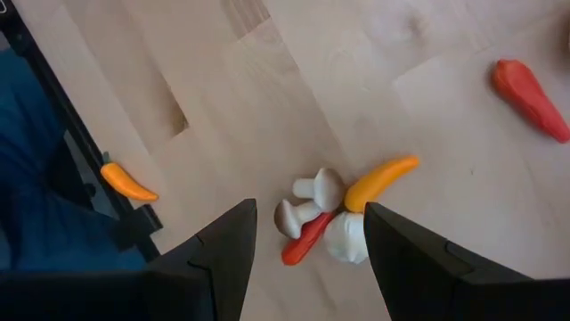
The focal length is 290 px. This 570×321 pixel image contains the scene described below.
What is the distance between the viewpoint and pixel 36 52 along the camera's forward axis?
0.807 feet

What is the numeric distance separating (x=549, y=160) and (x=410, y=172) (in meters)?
0.077

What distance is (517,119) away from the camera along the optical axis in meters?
0.169

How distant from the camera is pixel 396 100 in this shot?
0.184 meters

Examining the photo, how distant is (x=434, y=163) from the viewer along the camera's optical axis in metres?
0.186

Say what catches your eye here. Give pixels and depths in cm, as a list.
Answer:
- orange pepper (378,181): 18.6 cm
- red carrot (532,99): 15.7 cm

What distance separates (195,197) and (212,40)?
0.121 metres

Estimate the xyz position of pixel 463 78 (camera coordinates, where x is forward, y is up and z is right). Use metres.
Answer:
(0.172, 0.050, 0.106)

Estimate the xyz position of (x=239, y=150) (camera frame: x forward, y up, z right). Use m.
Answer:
(0.218, 0.010, -0.036)

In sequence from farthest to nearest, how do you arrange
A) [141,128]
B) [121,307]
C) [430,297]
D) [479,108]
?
[141,128]
[479,108]
[430,297]
[121,307]

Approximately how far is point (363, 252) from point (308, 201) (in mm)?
52

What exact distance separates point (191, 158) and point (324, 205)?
0.365ft

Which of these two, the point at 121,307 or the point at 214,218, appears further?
the point at 214,218

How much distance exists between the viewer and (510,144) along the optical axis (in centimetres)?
17.3

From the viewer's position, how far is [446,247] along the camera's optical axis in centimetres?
7.1

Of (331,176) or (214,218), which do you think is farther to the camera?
(214,218)

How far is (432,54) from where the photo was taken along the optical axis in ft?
0.570

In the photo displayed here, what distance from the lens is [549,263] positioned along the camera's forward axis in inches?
7.11
